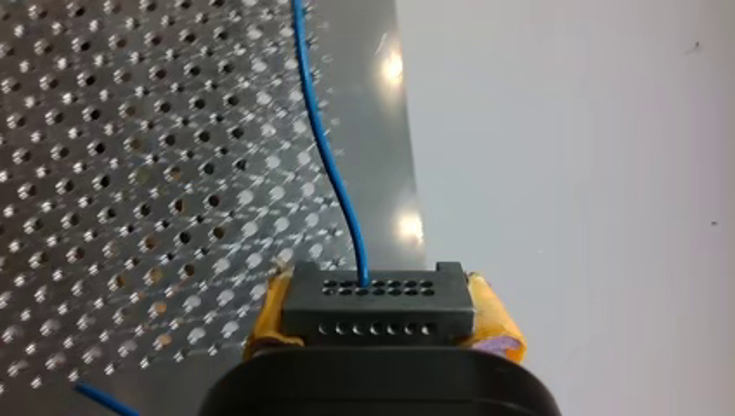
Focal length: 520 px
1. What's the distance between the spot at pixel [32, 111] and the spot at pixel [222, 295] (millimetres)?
152mm.
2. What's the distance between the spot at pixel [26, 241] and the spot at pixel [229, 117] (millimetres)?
137mm.
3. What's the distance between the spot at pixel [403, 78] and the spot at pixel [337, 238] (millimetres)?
115mm.
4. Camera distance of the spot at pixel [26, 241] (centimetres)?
30.2cm.
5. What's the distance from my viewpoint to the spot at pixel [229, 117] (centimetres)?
32.3cm.
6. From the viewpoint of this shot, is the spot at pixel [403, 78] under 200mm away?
No.
